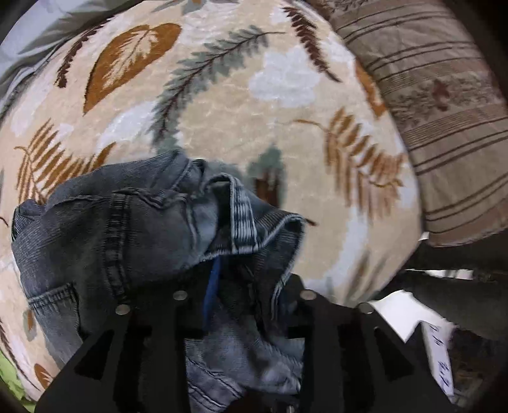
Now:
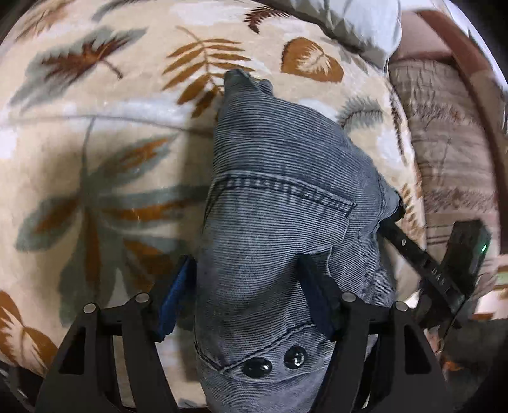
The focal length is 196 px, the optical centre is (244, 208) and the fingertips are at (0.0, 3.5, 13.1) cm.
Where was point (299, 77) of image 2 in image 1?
[104, 99]
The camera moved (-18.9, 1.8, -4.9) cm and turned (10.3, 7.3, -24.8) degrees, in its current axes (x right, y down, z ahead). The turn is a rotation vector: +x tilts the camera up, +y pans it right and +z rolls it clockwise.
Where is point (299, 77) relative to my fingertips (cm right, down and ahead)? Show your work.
Same point in image 1: (104, 99)
Lens distortion: too large to triangulate
Depth ≈ 20.6 cm
Right of the camera ≈ 7.2 cm
Down from the camera ≈ -16.9 cm
Offset = (right, down, depth) − fingertips = (7.2, -16.9, 20.6) − (0.0, 3.5, 13.1) = (7.2, -20.4, 7.5) cm
Would closing now pinch that exact spot? no
